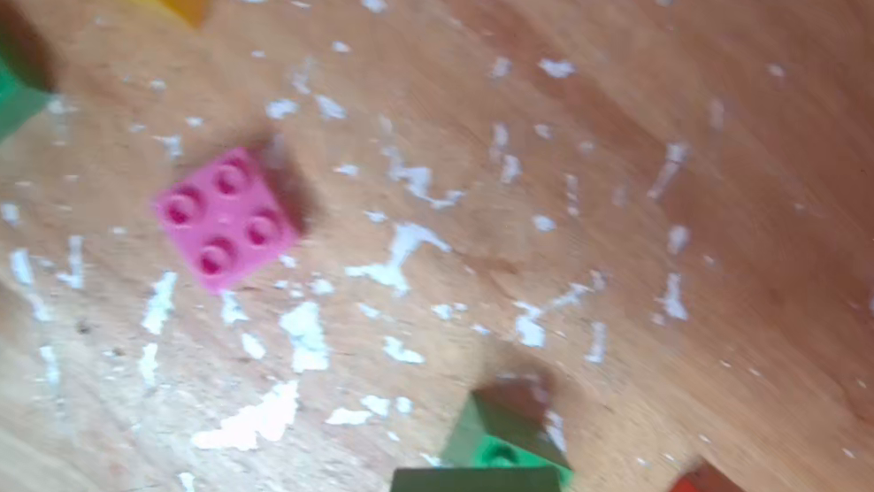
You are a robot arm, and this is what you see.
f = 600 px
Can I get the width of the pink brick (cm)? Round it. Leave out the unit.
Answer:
3
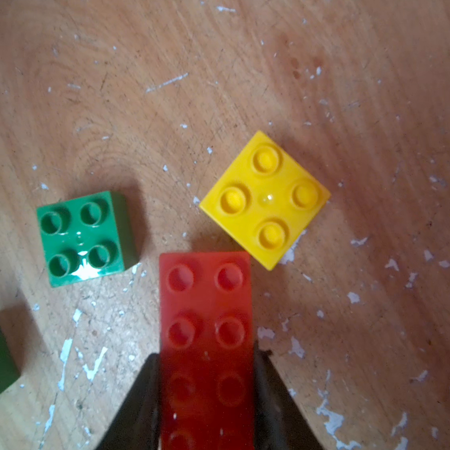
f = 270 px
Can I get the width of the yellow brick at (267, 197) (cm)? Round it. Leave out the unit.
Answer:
3
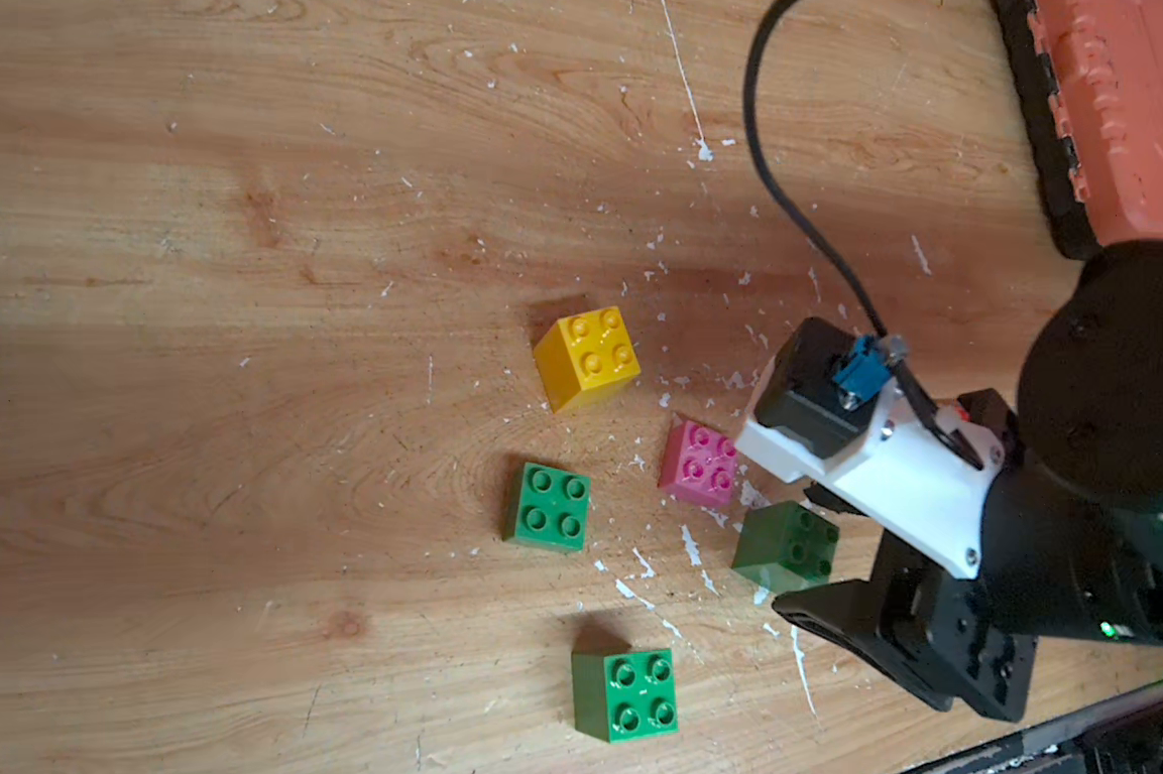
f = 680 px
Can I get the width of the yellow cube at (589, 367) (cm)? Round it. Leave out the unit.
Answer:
5
